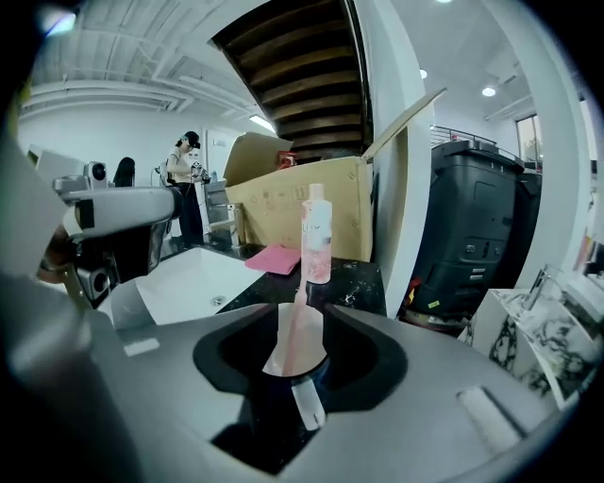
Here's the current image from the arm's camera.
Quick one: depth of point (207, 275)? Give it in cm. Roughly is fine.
Somewhere near 41 cm.
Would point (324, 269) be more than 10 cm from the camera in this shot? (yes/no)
yes
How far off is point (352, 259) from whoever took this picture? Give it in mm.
Maybe 415 mm.
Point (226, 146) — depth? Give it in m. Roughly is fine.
About 2.42 m.
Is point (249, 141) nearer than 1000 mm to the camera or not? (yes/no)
yes
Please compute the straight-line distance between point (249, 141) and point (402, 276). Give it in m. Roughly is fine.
The distance is about 0.85 m.
